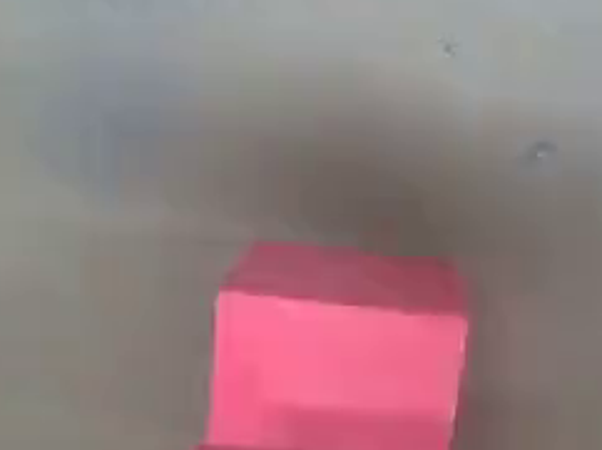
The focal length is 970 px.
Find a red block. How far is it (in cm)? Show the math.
Position in the image: (339, 346)
Endpoints: (214, 341), (462, 361)
Size in the image = √((462 − 214)² + (361 − 341)²) = 249 px
Actual size ≈ 6.1 cm
Distance = focal length × actual size ÷ size in the image = 970 × 6.1 ÷ 249 = 23.8 cm
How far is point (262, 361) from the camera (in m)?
0.237
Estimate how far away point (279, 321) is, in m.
0.234
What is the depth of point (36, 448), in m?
0.311
